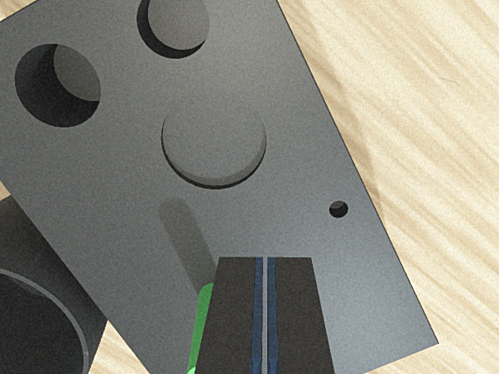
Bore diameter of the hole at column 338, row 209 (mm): 7
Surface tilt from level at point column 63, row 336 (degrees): 86
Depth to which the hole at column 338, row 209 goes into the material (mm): 8
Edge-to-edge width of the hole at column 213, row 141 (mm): 36
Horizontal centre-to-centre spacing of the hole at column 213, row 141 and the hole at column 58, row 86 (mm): 53
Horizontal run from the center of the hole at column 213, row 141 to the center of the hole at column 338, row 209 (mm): 51
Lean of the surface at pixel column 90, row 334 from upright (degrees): 0
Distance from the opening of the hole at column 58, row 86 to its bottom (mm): 36
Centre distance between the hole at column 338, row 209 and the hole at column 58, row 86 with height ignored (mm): 104
